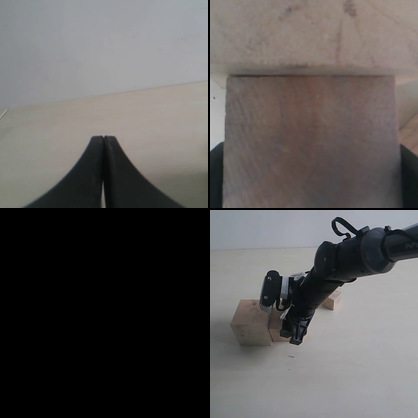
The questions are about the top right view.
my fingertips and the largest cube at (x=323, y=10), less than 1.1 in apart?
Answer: No
